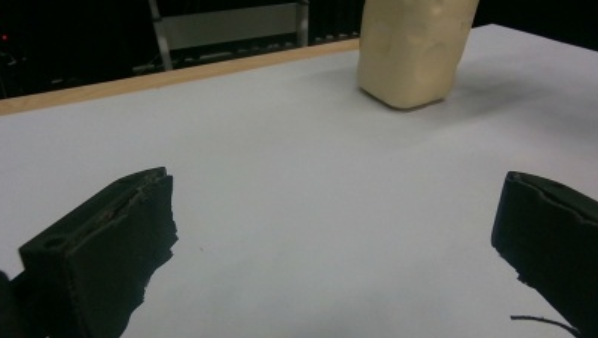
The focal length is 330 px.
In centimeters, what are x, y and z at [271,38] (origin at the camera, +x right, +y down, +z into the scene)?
(-16.4, -77.4, 193.3)

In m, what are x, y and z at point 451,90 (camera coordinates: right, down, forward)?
(0.176, -0.090, 0.373)

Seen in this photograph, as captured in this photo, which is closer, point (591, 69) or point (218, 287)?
point (218, 287)

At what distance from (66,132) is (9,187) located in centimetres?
7.3

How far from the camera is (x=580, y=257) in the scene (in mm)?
66

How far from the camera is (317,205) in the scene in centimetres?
22.6

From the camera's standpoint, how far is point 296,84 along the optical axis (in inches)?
15.06

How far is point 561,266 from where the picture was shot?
71mm

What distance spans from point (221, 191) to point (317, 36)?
90.58 inches

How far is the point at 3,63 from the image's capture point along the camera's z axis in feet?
3.875

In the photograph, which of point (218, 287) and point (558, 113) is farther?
point (558, 113)

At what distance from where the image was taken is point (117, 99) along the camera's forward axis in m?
0.348

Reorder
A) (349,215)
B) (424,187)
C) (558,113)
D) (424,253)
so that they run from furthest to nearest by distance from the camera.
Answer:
(558,113) → (424,187) → (349,215) → (424,253)

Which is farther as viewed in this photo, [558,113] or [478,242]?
[558,113]

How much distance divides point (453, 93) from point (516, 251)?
1.076ft

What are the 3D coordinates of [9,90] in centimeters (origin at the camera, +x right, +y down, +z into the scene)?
(-100.5, -27.2, 113.7)

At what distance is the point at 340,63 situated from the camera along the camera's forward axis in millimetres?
438

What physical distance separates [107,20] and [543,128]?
5.342 ft

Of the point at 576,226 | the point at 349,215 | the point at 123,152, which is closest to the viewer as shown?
the point at 576,226

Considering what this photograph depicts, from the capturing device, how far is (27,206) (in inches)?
8.74

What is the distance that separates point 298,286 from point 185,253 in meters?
0.070

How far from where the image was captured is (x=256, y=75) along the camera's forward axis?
40.3cm

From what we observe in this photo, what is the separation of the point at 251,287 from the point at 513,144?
10.17 inches
